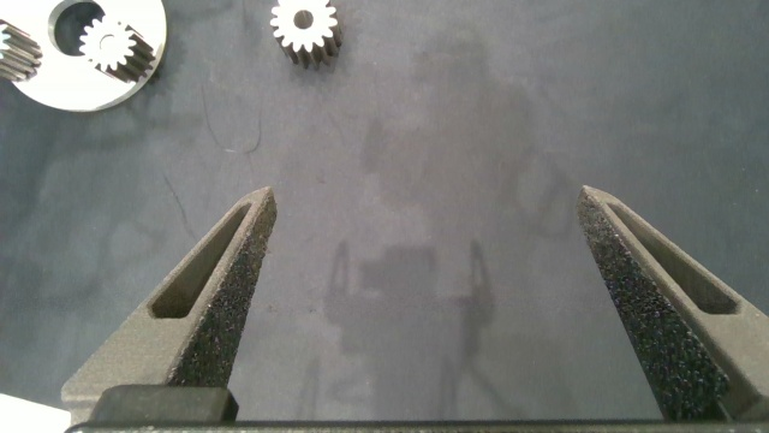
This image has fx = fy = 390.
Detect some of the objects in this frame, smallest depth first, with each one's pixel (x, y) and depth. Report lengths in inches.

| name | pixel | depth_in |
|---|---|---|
| metal gear | [111, 45] | 11.0 |
| metal gear | [308, 31] | 11.5 |
| metal gear | [63, 81] | 11.9 |

